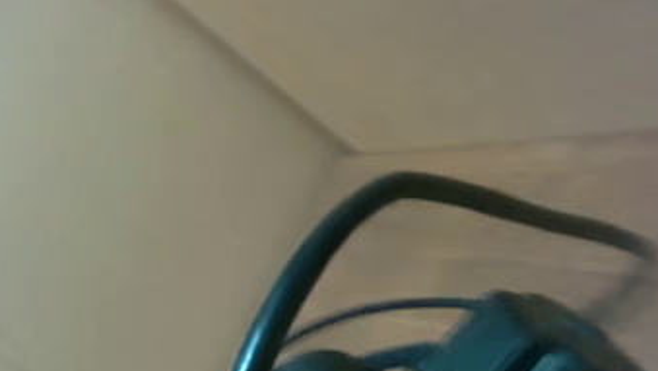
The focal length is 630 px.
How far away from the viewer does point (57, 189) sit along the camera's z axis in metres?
0.940

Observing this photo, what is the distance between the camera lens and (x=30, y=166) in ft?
3.008

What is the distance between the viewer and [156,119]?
1.032 m

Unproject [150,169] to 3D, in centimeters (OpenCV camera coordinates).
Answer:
(-29.9, -2.6, 102.5)

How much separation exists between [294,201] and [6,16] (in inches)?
22.60

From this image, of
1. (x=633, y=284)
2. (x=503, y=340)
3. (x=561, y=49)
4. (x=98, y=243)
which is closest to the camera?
(x=503, y=340)

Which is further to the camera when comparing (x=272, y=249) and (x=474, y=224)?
(x=272, y=249)

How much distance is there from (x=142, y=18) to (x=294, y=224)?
0.444 metres

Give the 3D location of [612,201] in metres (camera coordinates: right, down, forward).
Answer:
(0.284, 0.018, 0.689)

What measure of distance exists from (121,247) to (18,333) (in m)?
0.209

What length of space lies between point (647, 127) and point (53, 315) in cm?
83.2

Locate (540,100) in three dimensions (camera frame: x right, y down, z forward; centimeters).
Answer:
(23.0, -9.3, 75.1)

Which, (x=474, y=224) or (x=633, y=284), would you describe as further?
(x=474, y=224)

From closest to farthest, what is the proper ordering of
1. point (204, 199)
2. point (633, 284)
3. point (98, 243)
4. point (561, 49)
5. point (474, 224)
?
point (633, 284), point (561, 49), point (474, 224), point (98, 243), point (204, 199)

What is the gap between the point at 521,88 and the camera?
75.1 cm

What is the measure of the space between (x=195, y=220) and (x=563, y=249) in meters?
0.604

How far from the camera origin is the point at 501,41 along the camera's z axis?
696 mm

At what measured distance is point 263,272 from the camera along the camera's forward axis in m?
1.137

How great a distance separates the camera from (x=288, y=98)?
109.9 cm

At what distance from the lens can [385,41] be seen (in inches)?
31.54

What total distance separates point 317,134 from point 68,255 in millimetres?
490

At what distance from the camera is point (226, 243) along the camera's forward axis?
43.39 inches
